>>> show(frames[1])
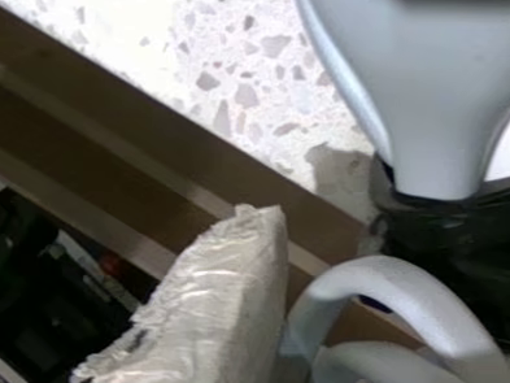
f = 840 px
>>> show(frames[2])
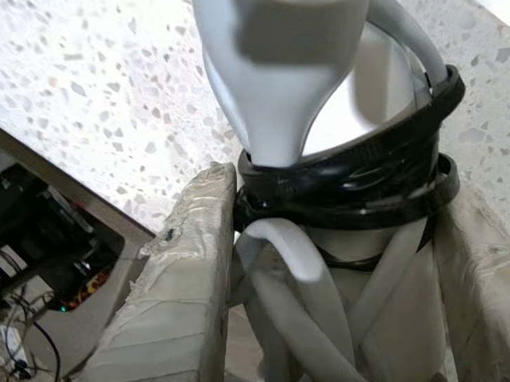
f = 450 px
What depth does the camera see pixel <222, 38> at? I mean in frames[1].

~0.154 m.

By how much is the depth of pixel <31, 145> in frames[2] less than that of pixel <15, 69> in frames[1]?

0.656 m.

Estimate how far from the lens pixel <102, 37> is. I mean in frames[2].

~0.161 m.

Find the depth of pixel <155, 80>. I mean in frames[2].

~0.158 m.

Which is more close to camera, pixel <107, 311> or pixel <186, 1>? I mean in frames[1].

Pixel <186, 1>.

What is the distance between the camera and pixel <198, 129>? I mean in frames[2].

~0.158 m.

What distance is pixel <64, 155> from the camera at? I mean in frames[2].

~0.181 m.

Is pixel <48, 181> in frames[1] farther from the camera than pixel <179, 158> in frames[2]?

Yes.

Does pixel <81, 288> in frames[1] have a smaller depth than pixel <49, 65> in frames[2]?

No.

